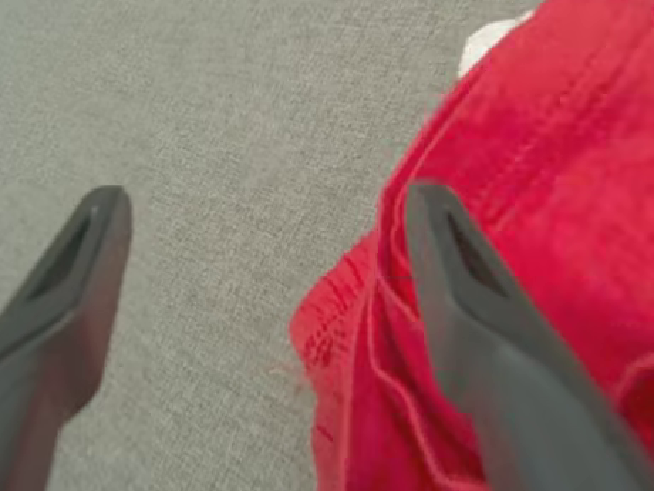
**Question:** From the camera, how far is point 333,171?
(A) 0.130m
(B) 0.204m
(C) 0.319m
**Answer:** B

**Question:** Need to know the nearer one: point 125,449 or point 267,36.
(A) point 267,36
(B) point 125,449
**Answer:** B

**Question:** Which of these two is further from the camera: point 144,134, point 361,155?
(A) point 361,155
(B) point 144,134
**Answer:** B

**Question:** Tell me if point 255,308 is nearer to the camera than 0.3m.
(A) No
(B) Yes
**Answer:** B

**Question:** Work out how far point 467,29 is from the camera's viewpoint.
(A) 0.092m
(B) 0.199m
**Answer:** B

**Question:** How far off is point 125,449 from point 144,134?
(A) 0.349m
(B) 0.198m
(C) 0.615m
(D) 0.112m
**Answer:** D

